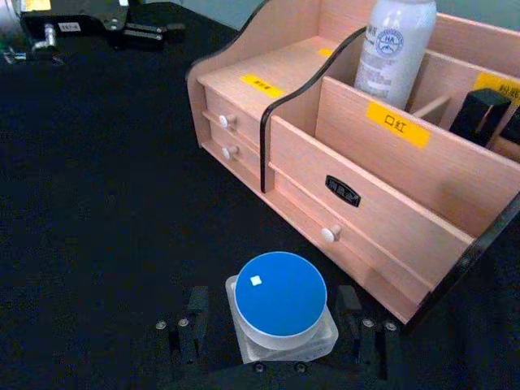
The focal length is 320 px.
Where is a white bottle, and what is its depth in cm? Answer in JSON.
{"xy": [393, 49], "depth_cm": 22.0}
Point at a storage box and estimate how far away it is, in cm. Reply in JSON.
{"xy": [390, 204], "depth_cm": 19.3}
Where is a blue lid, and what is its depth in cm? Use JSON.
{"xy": [280, 297], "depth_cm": 18.7}
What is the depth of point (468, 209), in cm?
21.4
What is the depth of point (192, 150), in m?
0.366
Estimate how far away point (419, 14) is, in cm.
20.6
